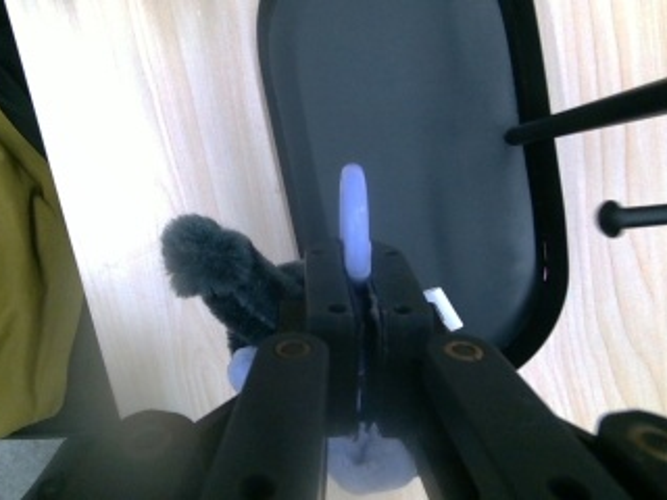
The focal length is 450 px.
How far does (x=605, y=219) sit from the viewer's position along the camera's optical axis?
0.363 ft

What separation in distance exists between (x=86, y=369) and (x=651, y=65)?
47.7 cm

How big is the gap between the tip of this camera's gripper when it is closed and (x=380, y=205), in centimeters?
18.7

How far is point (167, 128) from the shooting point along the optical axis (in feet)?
0.951

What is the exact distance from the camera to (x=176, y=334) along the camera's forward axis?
0.314 meters

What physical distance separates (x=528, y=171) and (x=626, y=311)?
11.4 centimetres

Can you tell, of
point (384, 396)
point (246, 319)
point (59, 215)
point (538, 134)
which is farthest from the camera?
point (59, 215)

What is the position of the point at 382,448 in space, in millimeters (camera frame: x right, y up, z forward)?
(10, -40, 92)

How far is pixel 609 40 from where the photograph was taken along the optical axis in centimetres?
27.7

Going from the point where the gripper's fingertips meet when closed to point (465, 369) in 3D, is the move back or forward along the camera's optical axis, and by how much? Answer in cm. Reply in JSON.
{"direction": "back", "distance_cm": 4.6}

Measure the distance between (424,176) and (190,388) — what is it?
0.219 metres

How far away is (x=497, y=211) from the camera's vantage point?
0.957 feet

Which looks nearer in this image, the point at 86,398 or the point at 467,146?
the point at 467,146

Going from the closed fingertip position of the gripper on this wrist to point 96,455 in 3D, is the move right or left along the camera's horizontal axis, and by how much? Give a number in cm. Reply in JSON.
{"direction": "left", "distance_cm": 3.2}

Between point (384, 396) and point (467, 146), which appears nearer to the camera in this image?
point (384, 396)

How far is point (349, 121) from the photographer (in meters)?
0.286

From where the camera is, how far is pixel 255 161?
292mm

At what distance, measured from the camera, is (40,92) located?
28.8 cm

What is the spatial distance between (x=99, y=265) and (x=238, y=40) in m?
0.178

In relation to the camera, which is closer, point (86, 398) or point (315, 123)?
point (315, 123)

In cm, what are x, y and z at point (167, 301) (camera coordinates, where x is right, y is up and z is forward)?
(-11.6, -3.6, 31.0)

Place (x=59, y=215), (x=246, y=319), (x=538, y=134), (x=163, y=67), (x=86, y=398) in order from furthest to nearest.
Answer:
(x=86, y=398) > (x=59, y=215) > (x=163, y=67) > (x=538, y=134) > (x=246, y=319)

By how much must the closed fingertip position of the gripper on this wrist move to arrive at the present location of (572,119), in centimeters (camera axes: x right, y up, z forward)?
(10.5, 6.5, 9.7)

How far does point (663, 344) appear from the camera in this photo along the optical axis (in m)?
0.308

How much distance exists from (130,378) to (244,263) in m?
0.266

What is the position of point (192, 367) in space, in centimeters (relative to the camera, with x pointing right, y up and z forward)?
(-10.0, -8.4, 31.8)

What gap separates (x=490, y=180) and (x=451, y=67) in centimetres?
7.3
